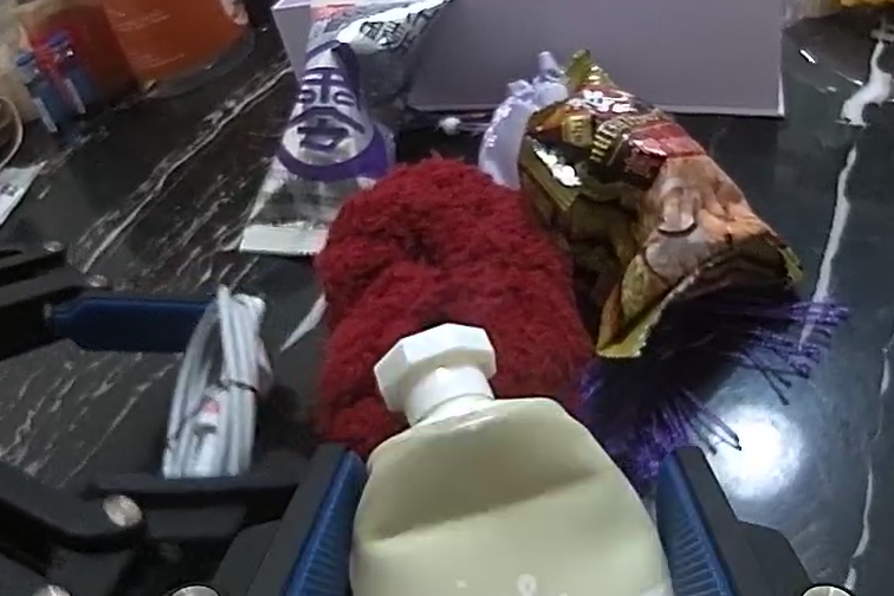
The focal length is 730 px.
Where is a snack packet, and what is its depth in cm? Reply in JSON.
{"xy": [647, 215], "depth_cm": 17.4}
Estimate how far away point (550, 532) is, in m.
0.107
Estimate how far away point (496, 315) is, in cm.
16.2
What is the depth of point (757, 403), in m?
0.185
